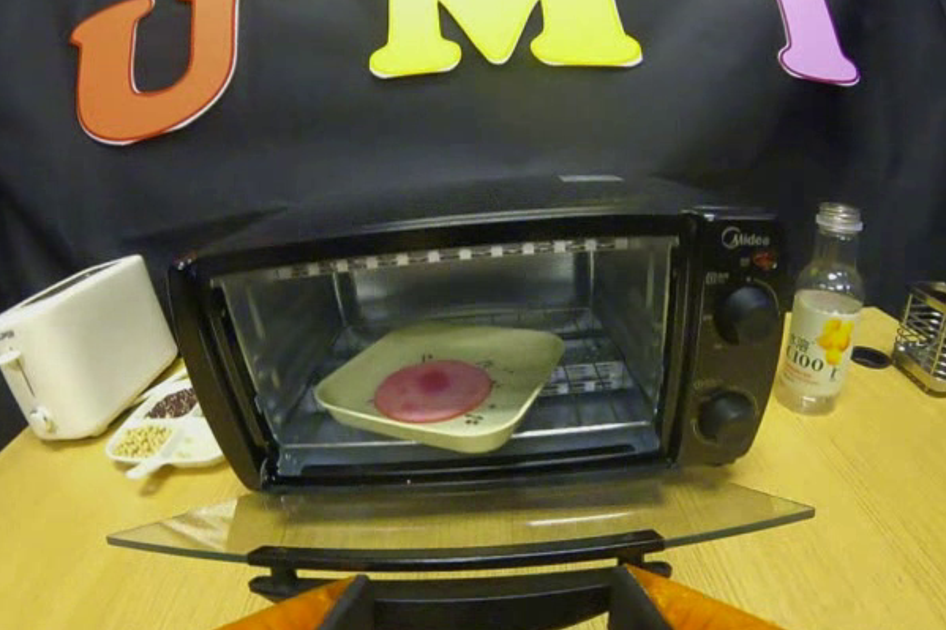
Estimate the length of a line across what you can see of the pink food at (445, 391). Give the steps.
Actual size ~ 7.5 cm
Endpoints: (376, 391), (490, 391)
Size in pixels = 490 - 376 = 114 px
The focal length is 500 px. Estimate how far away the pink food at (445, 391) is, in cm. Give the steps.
Distance from the camera = focal length * actual size / size in pixels = 500 * 7.5 / 114 = 32.9 cm
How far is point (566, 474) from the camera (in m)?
0.30
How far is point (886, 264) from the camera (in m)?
0.61
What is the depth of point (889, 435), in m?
0.32
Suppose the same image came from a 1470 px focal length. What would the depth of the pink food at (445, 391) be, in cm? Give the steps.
Distance from the camera = focal length * actual size / size in pixels = 1470 * 7.5 / 114 = 96.7 cm
